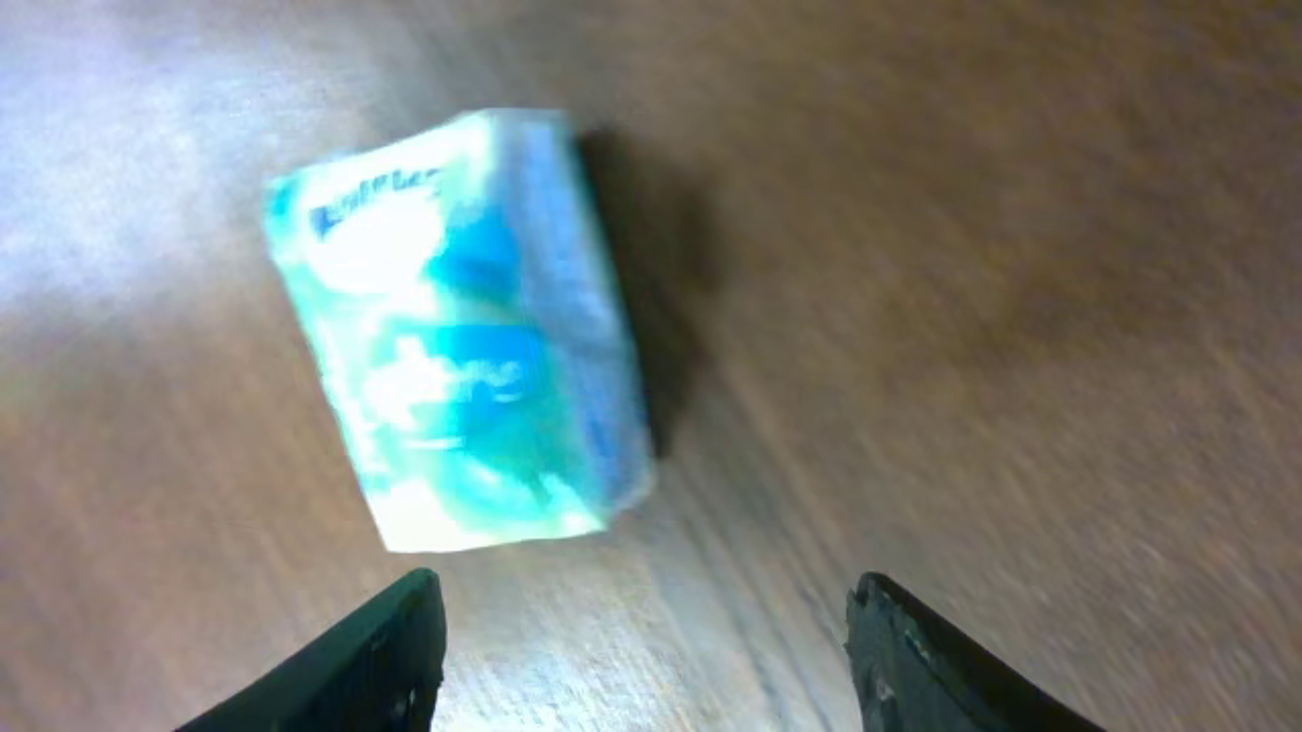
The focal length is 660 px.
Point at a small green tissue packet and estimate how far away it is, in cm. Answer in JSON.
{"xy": [440, 255], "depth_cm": 10.6}
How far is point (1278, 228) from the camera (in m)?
0.101
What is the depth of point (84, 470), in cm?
19.3
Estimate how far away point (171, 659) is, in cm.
19.9
